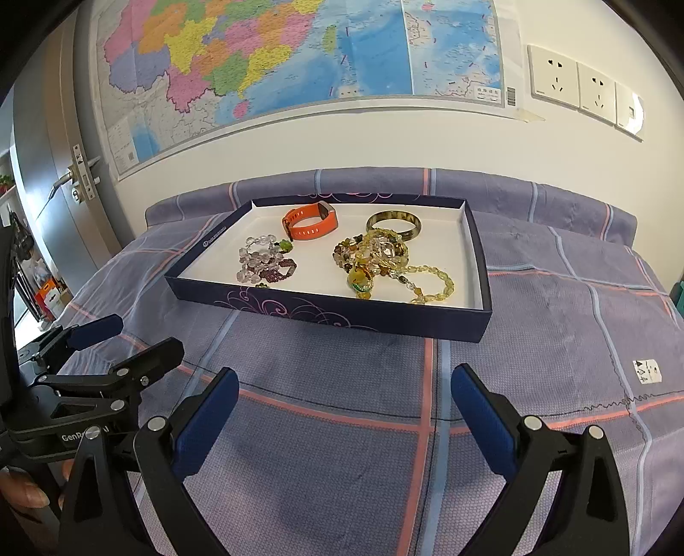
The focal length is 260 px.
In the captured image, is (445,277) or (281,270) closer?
(445,277)

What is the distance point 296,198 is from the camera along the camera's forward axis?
0.333 m

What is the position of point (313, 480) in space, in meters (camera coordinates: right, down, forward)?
(-0.016, 0.096, 0.112)

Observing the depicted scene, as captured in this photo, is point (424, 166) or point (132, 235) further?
point (132, 235)

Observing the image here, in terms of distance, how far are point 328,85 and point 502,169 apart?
28.2 centimetres

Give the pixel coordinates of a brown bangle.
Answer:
[394, 223]

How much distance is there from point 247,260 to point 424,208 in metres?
0.209

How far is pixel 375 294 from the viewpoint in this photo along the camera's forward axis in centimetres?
21.1

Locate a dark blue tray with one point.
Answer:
[334, 310]

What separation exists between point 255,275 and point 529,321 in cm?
24.7

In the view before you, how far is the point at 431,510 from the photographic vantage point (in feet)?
0.298

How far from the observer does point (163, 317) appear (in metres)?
0.225

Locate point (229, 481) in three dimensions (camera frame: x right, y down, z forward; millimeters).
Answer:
(-65, 105, 111)

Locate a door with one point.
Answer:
(56, 180)

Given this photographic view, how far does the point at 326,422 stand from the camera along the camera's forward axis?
139 millimetres

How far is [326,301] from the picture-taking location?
17.6 centimetres

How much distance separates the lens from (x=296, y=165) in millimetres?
389

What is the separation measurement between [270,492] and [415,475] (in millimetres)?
76

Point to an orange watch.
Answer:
(311, 221)

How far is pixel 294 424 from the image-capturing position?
0.455 ft

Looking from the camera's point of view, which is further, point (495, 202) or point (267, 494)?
point (495, 202)
